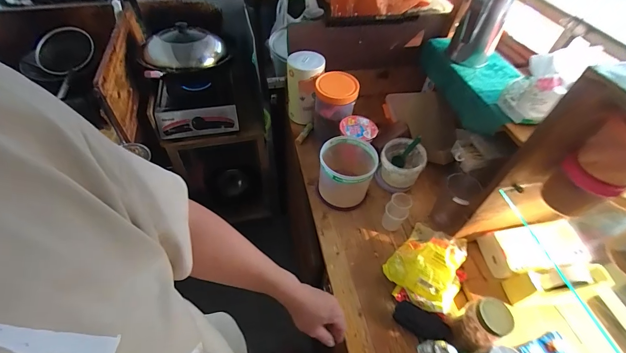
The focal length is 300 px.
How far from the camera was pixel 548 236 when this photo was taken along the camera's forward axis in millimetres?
698

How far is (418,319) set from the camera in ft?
2.062

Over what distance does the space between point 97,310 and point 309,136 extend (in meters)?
0.853

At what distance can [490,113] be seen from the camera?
797 mm

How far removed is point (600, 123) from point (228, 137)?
104.9cm

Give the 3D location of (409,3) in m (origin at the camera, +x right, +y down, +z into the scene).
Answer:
(0.311, -0.555, 0.970)

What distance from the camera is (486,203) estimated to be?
59.7 centimetres

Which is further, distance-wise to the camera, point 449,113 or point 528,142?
point 449,113

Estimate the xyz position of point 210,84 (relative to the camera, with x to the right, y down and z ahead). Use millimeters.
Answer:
(-395, -356, 1169)

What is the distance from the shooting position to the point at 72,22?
1254 millimetres

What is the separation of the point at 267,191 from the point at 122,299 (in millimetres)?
1541

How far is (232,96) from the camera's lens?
1.278 meters

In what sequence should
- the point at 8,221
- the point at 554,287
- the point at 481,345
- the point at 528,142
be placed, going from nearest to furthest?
the point at 8,221, the point at 528,142, the point at 481,345, the point at 554,287

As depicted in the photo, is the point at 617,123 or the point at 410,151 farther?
the point at 410,151

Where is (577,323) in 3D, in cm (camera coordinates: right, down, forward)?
(56.7, 31.4, 64.9)

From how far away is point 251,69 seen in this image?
3.565ft

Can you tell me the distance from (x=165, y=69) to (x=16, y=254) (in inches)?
40.16

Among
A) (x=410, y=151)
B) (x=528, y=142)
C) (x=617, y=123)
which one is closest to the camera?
(x=617, y=123)

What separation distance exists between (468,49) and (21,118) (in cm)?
98.7

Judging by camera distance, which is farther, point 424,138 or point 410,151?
point 424,138

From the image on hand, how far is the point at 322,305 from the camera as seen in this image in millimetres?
544

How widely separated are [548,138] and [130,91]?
1.201 m

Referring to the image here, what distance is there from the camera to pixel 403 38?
101.3cm
